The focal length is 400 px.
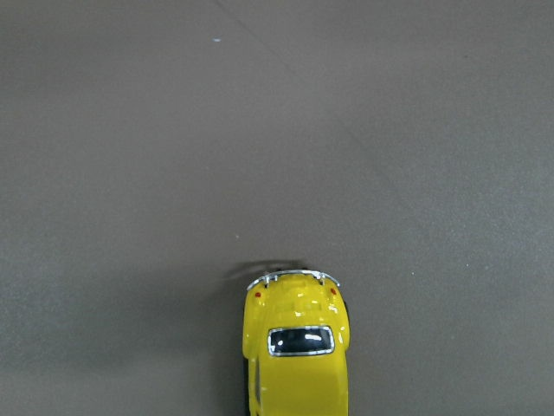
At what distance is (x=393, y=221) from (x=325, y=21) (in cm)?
9.7

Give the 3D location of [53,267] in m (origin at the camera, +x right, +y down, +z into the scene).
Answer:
(-0.101, 0.027, 0.181)

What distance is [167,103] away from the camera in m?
0.18

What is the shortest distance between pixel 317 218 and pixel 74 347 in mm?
128

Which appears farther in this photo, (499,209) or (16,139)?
(499,209)

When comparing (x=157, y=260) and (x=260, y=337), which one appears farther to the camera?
(x=157, y=260)

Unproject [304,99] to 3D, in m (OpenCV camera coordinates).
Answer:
(0.013, -0.049, 0.183)

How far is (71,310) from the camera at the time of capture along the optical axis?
18.4 cm

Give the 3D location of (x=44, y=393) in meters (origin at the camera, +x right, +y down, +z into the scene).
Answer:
(-0.108, 0.087, 0.187)

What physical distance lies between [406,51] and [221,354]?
0.545 feet

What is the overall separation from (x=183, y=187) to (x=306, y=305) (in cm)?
7.6

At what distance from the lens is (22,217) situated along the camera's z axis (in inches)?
7.01

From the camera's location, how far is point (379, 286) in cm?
19.5

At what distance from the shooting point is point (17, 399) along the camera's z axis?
18.6 cm

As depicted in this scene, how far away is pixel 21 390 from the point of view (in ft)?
0.61

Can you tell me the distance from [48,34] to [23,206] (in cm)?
7.6

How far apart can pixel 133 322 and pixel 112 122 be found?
0.301 feet

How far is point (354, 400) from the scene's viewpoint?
0.20m

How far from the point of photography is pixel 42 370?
186 millimetres

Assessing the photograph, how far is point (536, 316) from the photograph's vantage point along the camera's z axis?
203 mm
